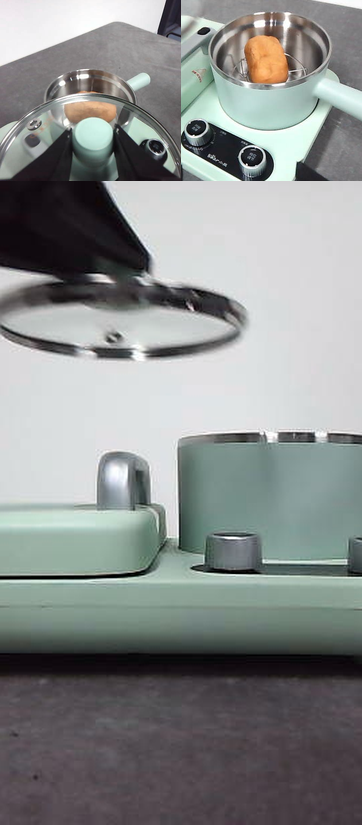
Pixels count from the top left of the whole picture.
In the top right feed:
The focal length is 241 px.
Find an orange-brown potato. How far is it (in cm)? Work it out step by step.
Pixel: (266, 58)
Endpoints: (247, 63), (285, 55)
Apparent size = √((285 - 247)² + (63 - 55)²) = 39 px
Real size ≈ 5.2 cm
Depth = focal length · real size / apparent size = 241 · 5.2 / 39 = 32.1 cm
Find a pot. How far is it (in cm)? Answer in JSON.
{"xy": [271, 99], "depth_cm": 28.5}
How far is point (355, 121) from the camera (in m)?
0.40
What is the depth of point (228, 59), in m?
0.36
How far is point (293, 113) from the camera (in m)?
0.31
